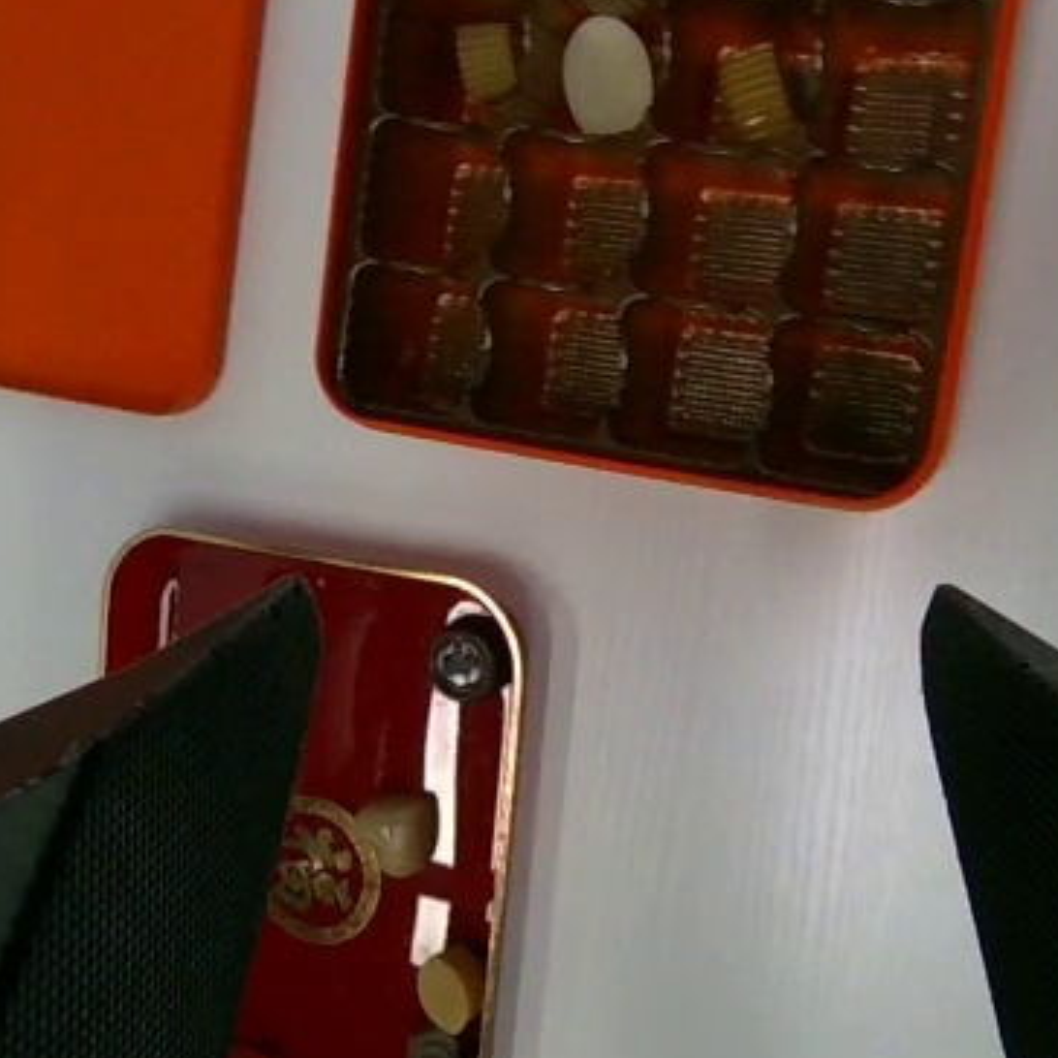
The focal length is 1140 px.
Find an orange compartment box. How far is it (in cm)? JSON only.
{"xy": [713, 292], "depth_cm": 34.4}
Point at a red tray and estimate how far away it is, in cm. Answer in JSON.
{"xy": [332, 1010], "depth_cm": 40.9}
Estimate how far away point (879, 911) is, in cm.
34.9
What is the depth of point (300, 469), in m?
0.403
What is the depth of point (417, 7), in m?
0.335
